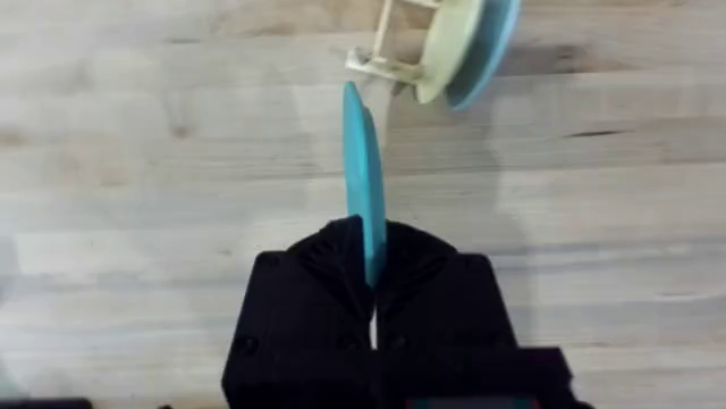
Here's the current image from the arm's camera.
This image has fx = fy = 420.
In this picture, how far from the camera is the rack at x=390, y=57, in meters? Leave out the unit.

0.390

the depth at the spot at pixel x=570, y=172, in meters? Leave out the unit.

0.411

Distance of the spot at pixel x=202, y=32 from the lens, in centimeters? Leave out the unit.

39.1

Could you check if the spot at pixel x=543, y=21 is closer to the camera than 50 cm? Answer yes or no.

Yes

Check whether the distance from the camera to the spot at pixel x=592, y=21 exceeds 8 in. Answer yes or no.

Yes

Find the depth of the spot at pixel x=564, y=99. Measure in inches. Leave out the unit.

15.6

